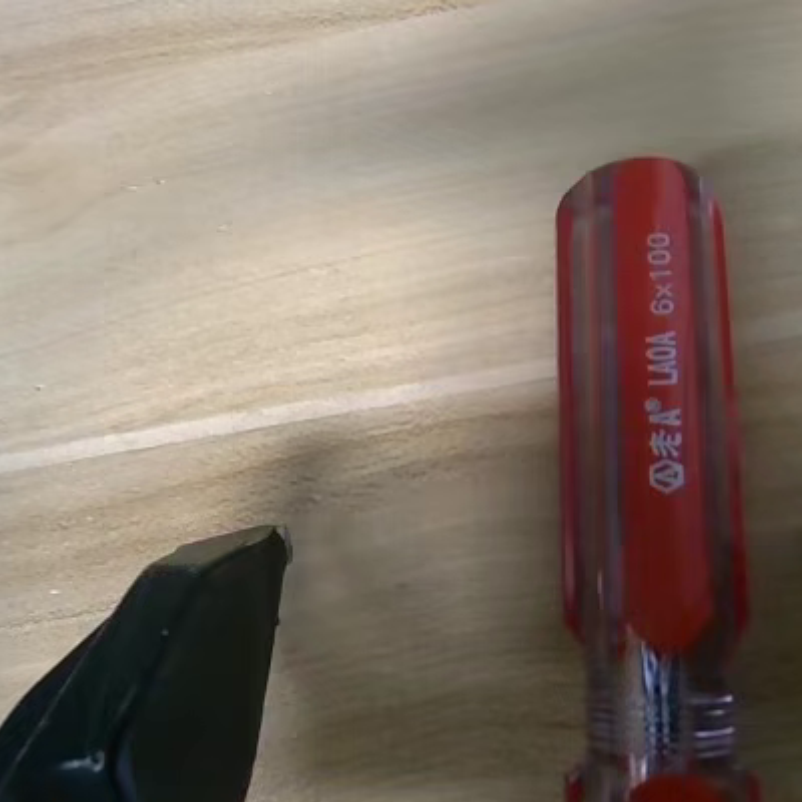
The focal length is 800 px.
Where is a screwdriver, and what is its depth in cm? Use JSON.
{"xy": [660, 790], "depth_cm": 8.4}
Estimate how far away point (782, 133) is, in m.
0.12
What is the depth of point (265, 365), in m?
0.12
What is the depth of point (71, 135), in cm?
13.7
